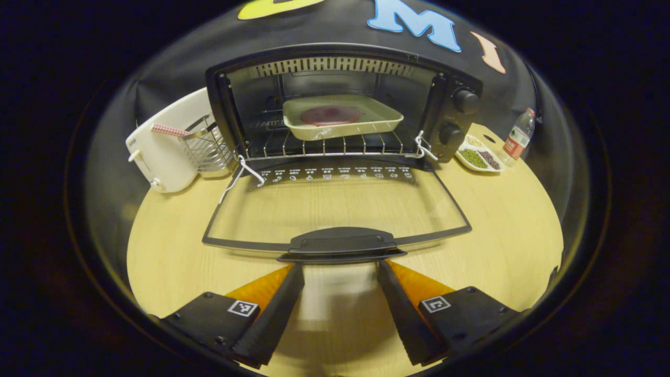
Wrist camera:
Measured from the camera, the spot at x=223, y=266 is 151 mm away.
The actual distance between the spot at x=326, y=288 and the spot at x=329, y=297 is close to 11 mm.
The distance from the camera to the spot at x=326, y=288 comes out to 144 mm.
